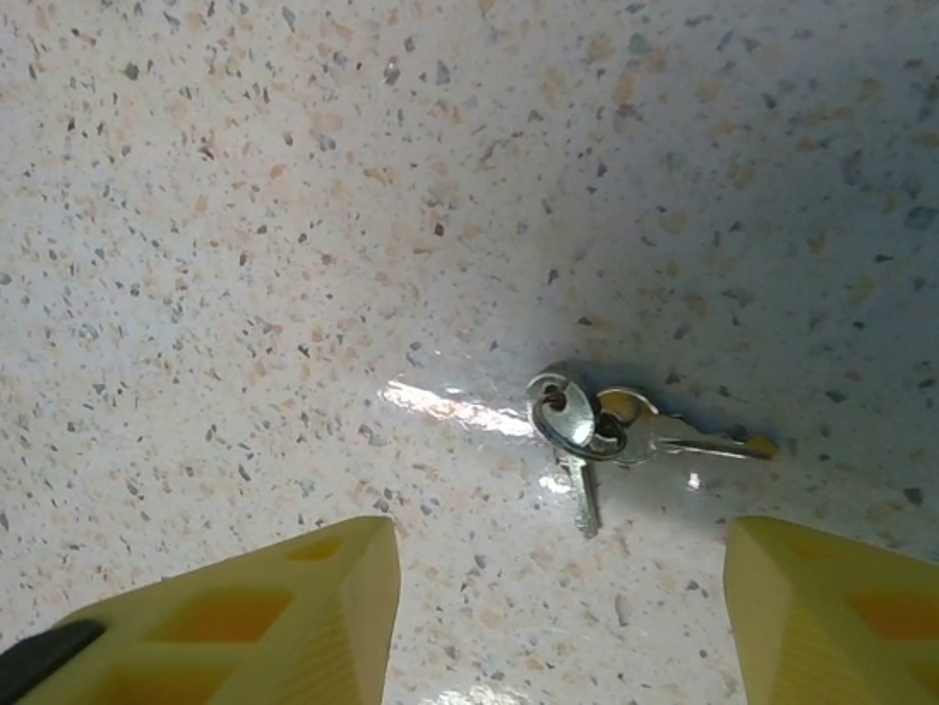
gripper translation to the key at (592, 427) - 1cm right, 0cm up, 2cm forward
